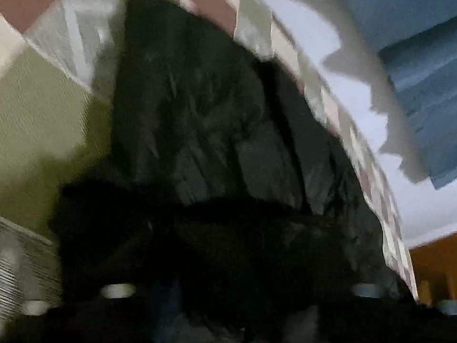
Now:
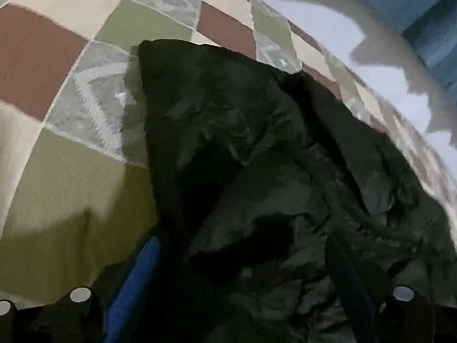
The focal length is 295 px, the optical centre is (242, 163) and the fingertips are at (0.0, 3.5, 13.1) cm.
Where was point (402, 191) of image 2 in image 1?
[343, 189]
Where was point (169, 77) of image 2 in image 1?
[150, 28]
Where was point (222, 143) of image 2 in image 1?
[185, 96]
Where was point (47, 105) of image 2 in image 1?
[33, 23]
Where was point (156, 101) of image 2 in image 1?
[133, 45]
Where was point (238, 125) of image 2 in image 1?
[202, 83]
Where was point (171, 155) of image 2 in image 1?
[135, 96]
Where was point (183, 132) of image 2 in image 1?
[154, 74]
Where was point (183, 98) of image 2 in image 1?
[161, 45]
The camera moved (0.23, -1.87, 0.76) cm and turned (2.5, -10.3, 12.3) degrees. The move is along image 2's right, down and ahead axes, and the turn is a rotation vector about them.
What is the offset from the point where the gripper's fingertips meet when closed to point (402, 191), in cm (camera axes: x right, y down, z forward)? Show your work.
In image 1: (343, 189)
Lens distortion: too large to triangulate
Depth ≈ 29.1 cm
Right of the camera ≈ 17.6 cm
Down from the camera ≈ 3.0 cm
From the fingertips = (right, down, depth) − fingertips = (17.6, 3.0, 29.1) − (0.0, 3.5, 13.1) = (17.6, -0.5, 16.0) cm
Would the fingertips close on that exact spot? no
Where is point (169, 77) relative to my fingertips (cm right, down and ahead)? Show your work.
In image 1: (150, 28)
Lens distortion: too large to triangulate
Depth ≈ 20.4 cm
Right of the camera ≈ -5.4 cm
Down from the camera ≈ -6.3 cm
From the fingertips = (right, down, depth) − fingertips = (-5.4, -6.3, 20.4) − (0.0, 3.5, 13.1) = (-5.4, -9.8, 7.3) cm
Would the fingertips close on that exact spot? no
